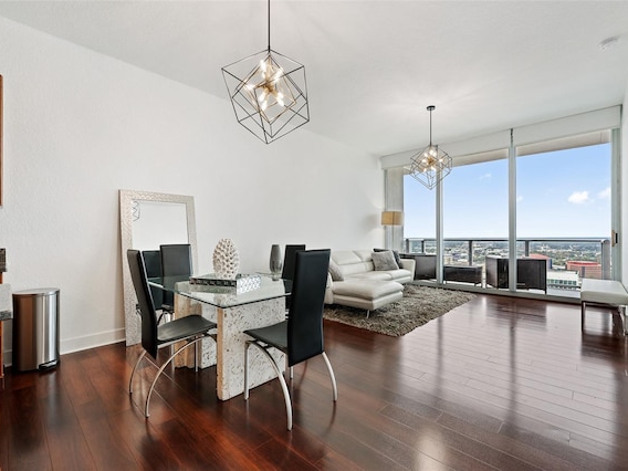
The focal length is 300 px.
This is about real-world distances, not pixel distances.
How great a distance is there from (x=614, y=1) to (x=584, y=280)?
3554 mm

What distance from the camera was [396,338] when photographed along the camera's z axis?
3217 mm

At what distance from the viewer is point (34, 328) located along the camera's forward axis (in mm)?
2523

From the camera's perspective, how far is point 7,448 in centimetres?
161

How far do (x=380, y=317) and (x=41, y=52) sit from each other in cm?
449

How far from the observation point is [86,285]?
299 cm

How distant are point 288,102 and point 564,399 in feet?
13.7

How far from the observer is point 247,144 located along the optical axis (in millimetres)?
4317

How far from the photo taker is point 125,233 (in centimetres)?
318

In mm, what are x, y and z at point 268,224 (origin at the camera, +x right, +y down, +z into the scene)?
(-701, -162, 4607)

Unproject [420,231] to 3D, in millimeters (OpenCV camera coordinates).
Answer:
(2406, -87, 6616)

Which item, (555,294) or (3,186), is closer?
(3,186)

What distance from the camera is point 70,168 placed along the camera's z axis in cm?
290

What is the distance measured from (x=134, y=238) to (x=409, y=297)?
416 cm

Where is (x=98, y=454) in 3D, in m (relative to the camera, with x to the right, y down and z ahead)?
(-1.11, 1.13, 1.57)

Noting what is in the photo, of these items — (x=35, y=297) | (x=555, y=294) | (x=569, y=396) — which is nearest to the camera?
(x=569, y=396)

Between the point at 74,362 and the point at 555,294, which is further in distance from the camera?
the point at 555,294

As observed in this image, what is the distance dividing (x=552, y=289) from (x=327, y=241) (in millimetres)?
3951

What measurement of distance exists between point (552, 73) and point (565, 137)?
6.53ft

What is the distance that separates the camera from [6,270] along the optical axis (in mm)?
2403

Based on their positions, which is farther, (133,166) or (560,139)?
(560,139)

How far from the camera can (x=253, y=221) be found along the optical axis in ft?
14.4

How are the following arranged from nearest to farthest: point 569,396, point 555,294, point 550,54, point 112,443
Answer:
1. point 112,443
2. point 569,396
3. point 550,54
4. point 555,294
